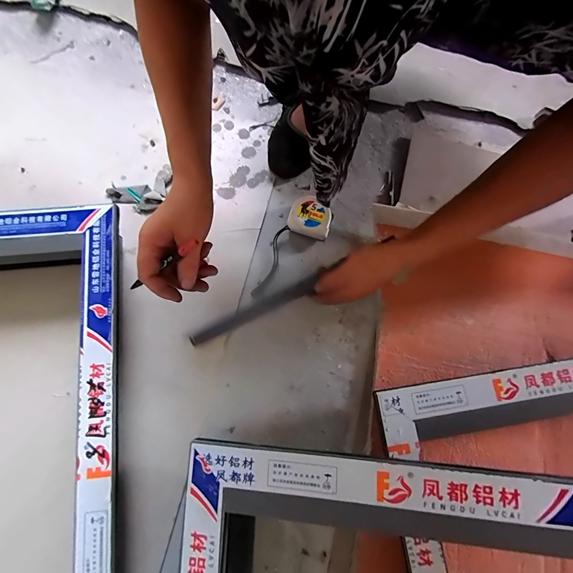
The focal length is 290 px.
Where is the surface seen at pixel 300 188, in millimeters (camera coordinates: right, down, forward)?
(25, -173, 511)

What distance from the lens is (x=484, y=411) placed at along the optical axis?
36.6 centimetres

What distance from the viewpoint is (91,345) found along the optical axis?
0.37 m

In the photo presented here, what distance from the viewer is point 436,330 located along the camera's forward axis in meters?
0.46

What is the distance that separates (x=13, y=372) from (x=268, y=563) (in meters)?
0.50

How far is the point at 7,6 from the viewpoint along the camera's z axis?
1.818 feet

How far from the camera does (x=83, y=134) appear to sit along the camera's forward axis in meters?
0.52

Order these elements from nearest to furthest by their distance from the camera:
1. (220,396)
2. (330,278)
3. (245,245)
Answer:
(330,278) → (220,396) → (245,245)

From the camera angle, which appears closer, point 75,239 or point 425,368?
point 75,239

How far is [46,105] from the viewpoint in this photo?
522 mm

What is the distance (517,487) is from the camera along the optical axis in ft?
0.89

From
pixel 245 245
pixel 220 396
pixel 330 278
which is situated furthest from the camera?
pixel 245 245

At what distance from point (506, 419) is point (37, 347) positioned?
0.71 m

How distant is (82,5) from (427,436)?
951 mm

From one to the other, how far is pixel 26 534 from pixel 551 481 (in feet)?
2.39

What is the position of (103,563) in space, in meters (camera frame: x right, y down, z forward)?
(-0.206, 0.312, 0.325)

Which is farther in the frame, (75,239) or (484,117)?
(484,117)

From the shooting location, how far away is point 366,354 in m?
0.46

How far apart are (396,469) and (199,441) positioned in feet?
0.67

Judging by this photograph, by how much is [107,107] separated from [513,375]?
0.78m

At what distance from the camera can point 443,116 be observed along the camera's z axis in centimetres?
54.2

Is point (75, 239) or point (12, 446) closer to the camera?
point (75, 239)

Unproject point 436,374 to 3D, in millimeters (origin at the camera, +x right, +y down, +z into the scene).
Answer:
(233, 136, 446)
